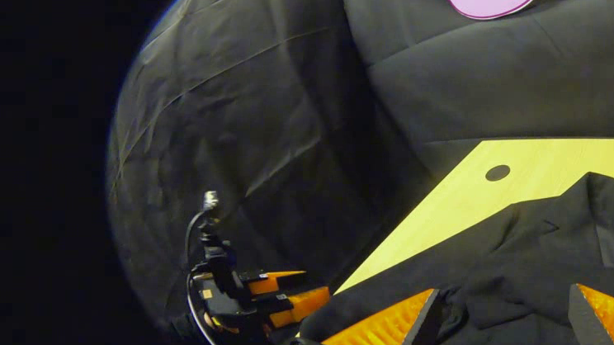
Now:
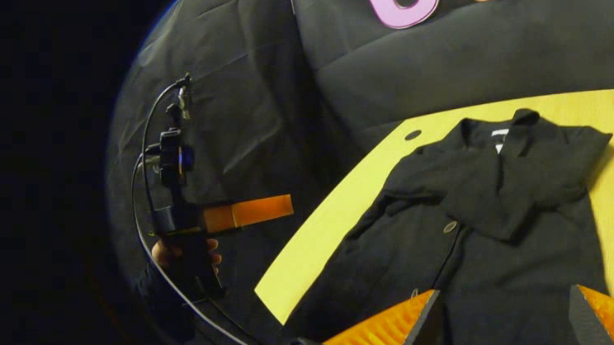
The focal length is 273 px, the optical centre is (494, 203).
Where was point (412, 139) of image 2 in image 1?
[498, 179]
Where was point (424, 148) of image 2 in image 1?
[524, 210]
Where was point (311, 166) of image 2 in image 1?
[360, 184]
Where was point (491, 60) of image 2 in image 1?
[613, 78]
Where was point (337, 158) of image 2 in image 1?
[393, 175]
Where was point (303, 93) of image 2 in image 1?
[351, 94]
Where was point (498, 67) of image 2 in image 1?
out of view
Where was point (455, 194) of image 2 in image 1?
out of view
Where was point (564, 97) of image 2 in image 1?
out of view
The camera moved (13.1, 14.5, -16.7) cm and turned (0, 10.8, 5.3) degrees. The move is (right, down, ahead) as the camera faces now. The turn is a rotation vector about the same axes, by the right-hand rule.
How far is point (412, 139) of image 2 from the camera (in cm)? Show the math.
Match in image 1: (498, 179)
Lens distortion: too large to triangulate
Depth ≈ 65.8 cm
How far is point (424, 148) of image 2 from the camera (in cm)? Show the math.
Match in image 1: (524, 210)
Lens distortion: too large to triangulate
Depth ≈ 57.2 cm
